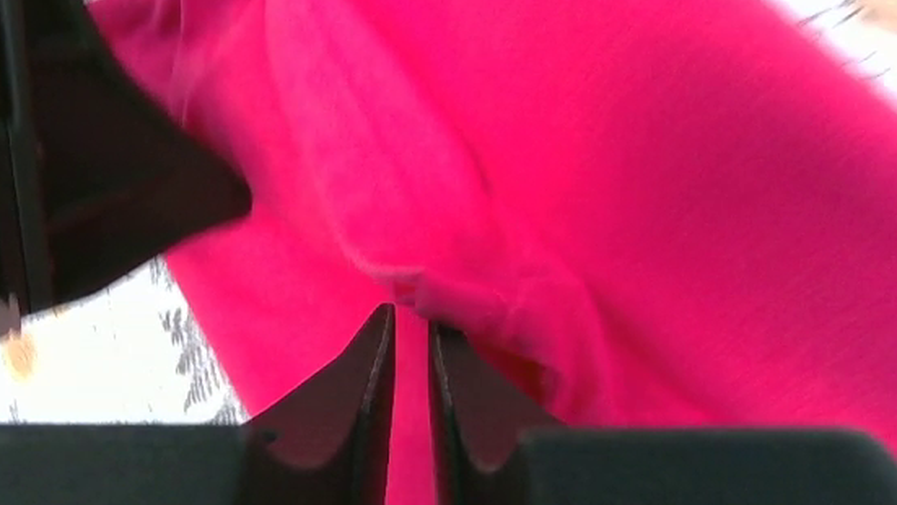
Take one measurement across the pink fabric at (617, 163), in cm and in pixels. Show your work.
Actual size ≈ 21.3 cm
Edge pixels: (171, 261), (885, 106)
Size in the image = √((885 − 171)² + (261 − 106)²) = 731 px
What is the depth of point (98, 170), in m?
0.16
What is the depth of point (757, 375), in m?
0.14
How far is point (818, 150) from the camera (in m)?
0.13
